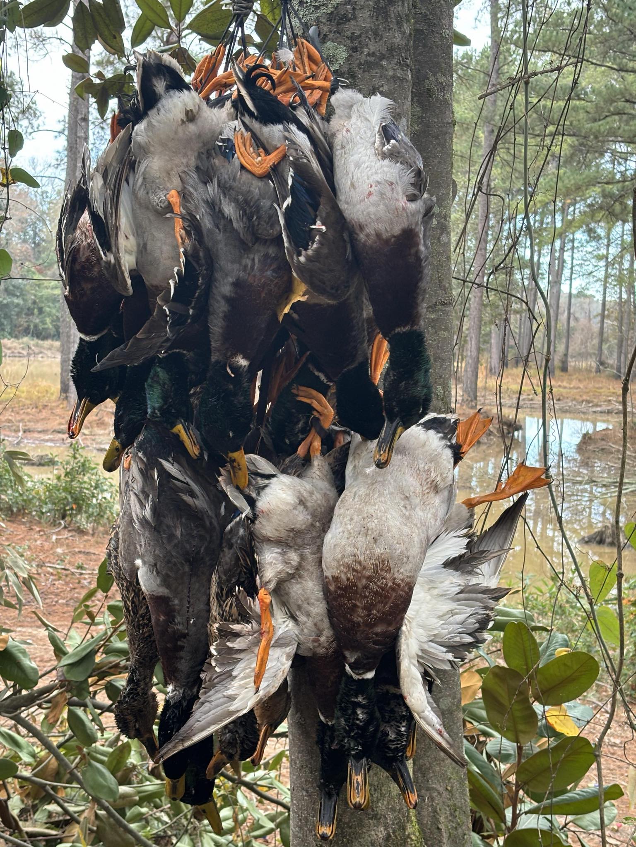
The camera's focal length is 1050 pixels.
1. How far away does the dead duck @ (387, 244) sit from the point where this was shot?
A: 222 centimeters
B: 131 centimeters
B: 131 centimeters
